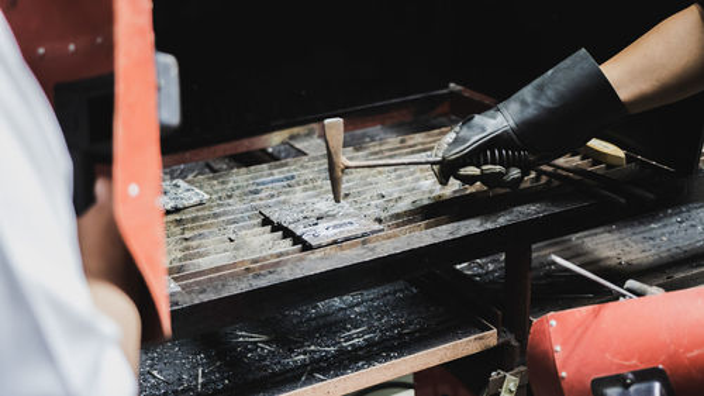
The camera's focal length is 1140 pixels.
line length the spot at (292, 188) to the black leather glove at (531, 126)	1.3 feet
distance between the hammer at (345, 164) and the metal grate at (302, 192)	0.5 feet
the spot at (34, 207) / the spot at (504, 237) distance	2.5 feet
measured depth of the hammer	5.3 feet
viewer distance to the black leather glove	5.3 feet
the metal grate z distance from camera	5.7 feet
deeper of the spot at (34, 207) and the spot at (672, 123)	the spot at (672, 123)
measured depth of the spot at (504, 237)	5.1 feet
